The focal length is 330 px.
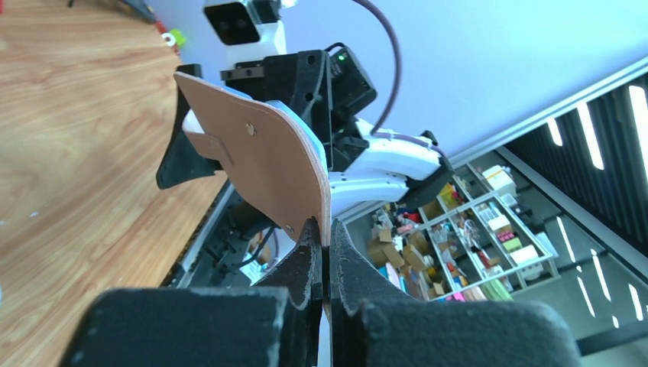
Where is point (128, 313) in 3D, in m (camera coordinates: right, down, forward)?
(-0.020, 0.013, 0.033)

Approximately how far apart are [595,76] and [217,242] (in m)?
0.870

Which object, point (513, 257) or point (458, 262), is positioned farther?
point (458, 262)

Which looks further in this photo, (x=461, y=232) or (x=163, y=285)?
(x=461, y=232)

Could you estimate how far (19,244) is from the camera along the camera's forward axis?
277 mm

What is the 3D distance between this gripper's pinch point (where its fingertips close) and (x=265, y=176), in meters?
0.043

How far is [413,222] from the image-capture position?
17.183 ft

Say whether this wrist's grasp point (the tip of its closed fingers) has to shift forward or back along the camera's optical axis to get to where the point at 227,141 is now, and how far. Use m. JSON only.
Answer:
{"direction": "forward", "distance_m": 0.030}

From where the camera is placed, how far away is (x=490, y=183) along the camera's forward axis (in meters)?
4.964

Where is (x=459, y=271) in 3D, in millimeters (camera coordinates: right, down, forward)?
(1722, 1120, 4371)

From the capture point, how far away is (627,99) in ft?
9.625

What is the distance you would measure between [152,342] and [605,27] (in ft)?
3.117

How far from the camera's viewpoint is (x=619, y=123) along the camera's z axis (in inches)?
124.99

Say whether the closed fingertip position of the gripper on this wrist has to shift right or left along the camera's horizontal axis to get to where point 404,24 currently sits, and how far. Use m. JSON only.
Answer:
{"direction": "right", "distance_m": 0.157}

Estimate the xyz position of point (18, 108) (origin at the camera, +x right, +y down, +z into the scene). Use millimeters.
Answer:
(-316, -80, 332)

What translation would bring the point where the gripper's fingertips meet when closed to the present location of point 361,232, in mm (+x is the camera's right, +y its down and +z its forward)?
(433, 622, 4452)

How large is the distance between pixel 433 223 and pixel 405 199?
457.2 cm

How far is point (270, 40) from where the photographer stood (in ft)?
0.980

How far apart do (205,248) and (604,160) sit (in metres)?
4.521

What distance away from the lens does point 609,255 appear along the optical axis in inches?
157.01

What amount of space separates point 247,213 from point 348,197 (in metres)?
0.170

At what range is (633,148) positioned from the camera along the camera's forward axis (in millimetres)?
3134

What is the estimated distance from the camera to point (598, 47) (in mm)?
704

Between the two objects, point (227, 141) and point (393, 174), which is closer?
point (227, 141)

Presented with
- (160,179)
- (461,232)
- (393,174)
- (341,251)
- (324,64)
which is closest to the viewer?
(341,251)

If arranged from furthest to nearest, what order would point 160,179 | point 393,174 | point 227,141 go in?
point 393,174 → point 160,179 → point 227,141

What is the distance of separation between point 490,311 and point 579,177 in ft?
17.115
